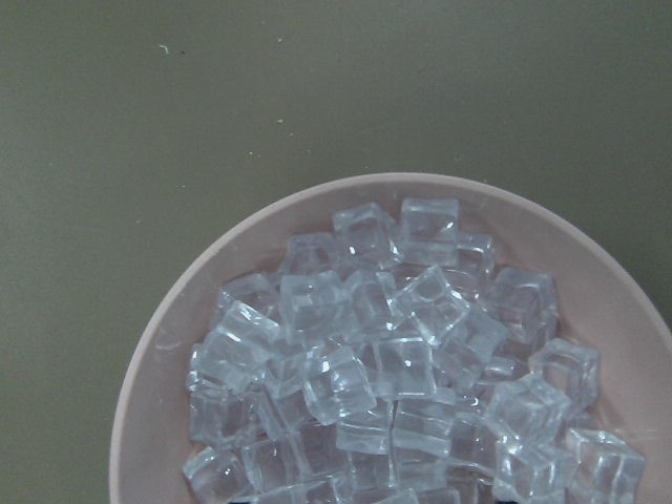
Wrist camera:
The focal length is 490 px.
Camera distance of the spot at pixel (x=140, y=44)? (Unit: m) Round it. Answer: roughly 0.29 m
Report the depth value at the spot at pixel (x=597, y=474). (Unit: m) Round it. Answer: roughly 0.18 m
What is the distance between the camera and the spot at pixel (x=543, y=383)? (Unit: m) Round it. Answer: roughly 0.19 m
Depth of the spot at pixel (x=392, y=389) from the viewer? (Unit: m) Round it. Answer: roughly 0.20 m
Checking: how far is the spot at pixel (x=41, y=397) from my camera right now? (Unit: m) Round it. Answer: roughly 0.27 m
